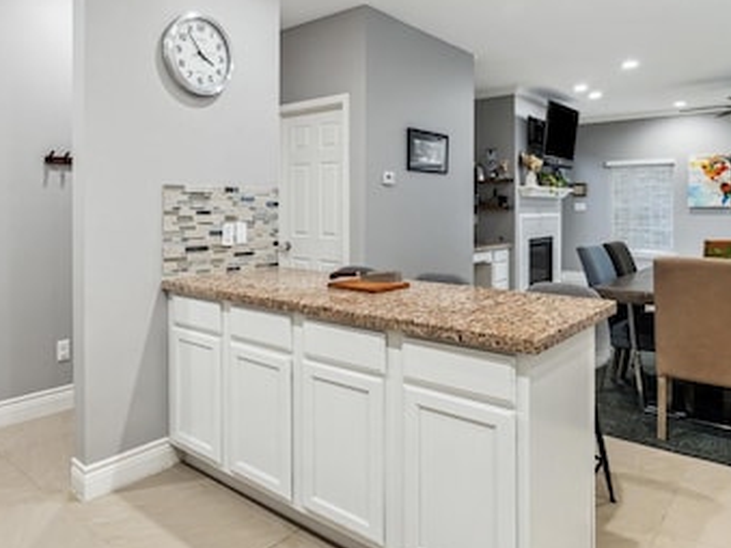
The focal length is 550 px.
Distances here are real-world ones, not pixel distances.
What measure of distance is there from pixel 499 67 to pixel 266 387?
482 cm

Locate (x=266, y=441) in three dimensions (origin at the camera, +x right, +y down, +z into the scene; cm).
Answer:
(-40, 64, 218)

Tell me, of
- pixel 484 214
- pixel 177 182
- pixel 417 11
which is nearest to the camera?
pixel 177 182

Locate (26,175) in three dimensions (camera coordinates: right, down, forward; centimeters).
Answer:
(-195, -56, 293)

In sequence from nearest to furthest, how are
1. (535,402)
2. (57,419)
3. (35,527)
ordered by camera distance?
(535,402) → (35,527) → (57,419)

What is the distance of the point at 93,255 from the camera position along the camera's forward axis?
2.26 meters

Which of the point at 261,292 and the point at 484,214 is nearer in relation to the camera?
the point at 261,292

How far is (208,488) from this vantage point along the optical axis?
8.13ft

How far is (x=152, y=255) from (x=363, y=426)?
1.29 metres

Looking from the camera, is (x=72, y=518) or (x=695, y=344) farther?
(x=695, y=344)

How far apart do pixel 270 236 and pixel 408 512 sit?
1.64 m

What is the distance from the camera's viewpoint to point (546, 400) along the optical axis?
1.64m

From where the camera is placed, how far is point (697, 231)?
8.51 meters

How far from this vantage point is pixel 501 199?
6950 mm

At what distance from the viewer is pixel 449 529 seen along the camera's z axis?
172 centimetres

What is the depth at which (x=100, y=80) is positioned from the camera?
2197 millimetres

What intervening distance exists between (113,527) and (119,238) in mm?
1158

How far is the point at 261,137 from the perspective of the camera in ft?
9.56

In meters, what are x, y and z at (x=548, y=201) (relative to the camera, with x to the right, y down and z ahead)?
(2.42, -1.02, 7.82)

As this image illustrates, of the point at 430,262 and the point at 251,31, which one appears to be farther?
the point at 430,262

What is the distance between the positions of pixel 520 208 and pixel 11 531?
615 cm

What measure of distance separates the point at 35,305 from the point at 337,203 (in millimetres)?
2123

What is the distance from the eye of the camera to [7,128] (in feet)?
9.24
